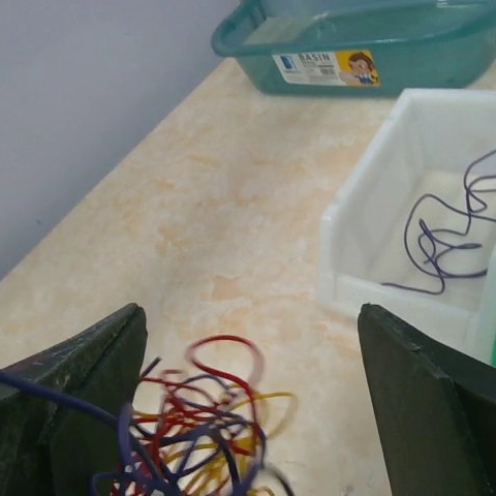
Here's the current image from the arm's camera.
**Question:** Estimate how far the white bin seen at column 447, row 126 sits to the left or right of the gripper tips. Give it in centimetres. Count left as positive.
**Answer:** -14.6

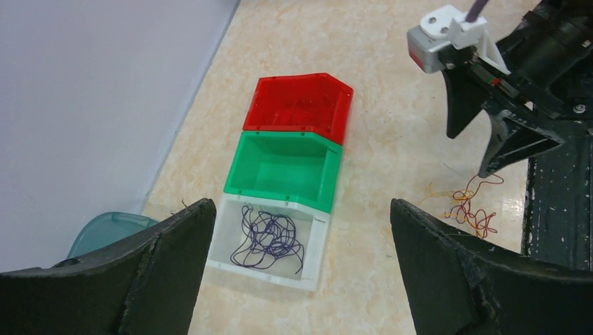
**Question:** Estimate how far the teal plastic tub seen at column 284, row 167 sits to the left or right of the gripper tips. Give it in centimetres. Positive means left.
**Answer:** 3.2

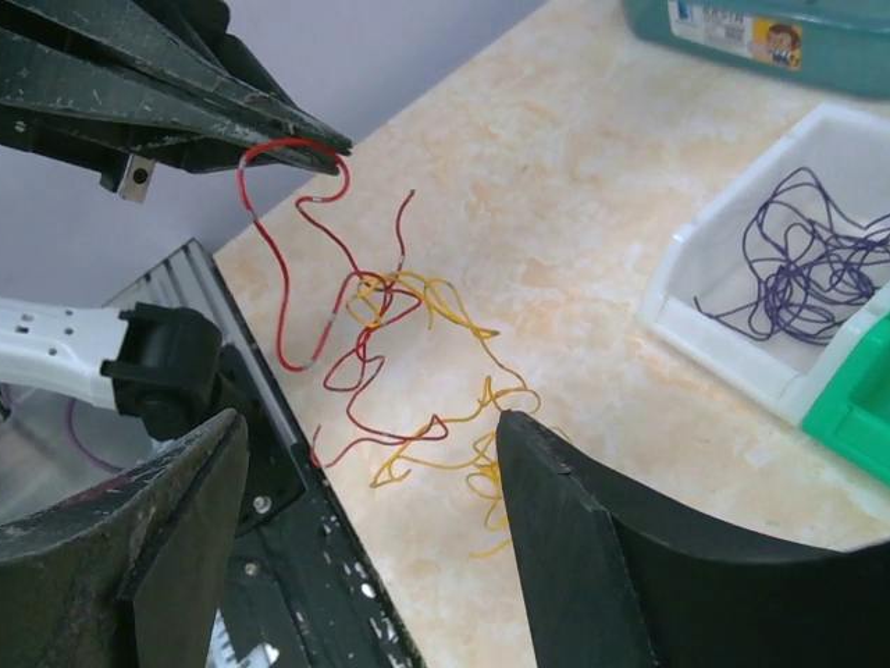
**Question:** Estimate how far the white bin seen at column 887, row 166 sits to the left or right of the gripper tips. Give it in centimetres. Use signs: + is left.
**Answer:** -31.7

